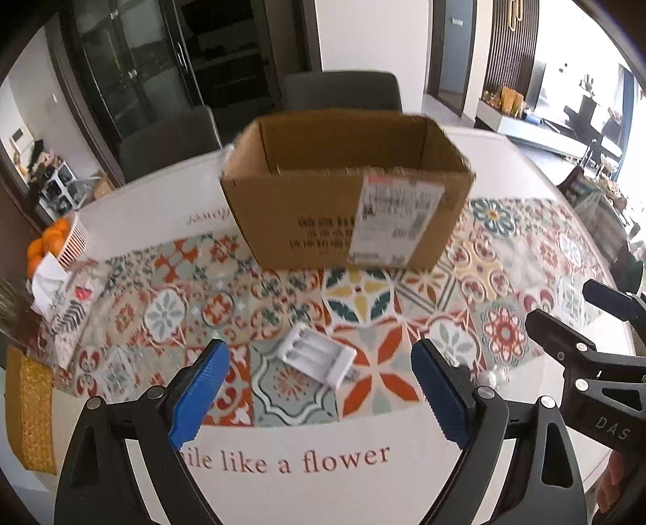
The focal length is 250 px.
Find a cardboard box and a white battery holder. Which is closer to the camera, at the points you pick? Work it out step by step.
Cardboard box: at (347, 190), depth ~ 20.6 cm
White battery holder: at (317, 355), depth ~ 26.2 cm
Comparison: 20.6 < 26.2
Closer: cardboard box
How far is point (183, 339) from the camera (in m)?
0.291
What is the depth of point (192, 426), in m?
0.068
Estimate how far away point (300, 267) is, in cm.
32.1
